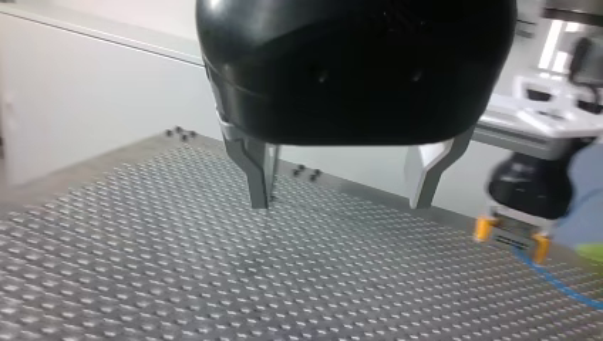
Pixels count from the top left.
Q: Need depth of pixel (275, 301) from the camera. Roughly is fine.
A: around 414 millimetres
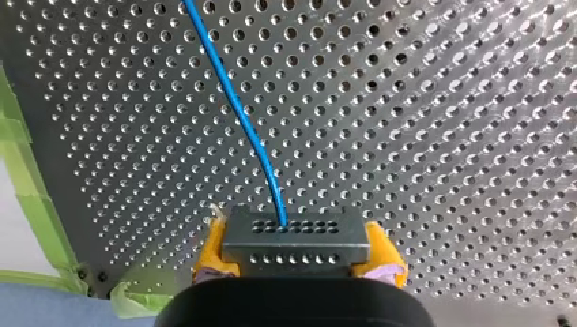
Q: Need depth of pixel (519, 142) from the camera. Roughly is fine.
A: around 313 millimetres
